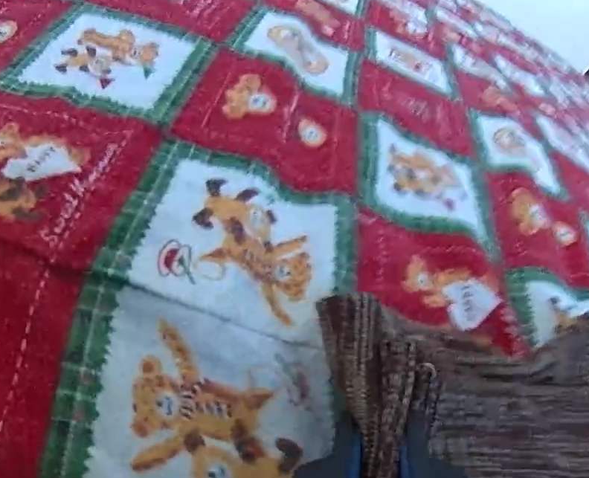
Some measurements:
the point at 212,458 vs the point at 419,94 nearer:
point at 212,458
depth reading for the point at 236,442 (cm):
11.6
closer: the point at 398,295 or the point at 456,255:
point at 398,295
the point at 82,212 depth (cm):
14.3
depth to the point at 56,60 (cm):
19.2
line length the point at 398,295 to the point at 456,255 (cm):
5.4
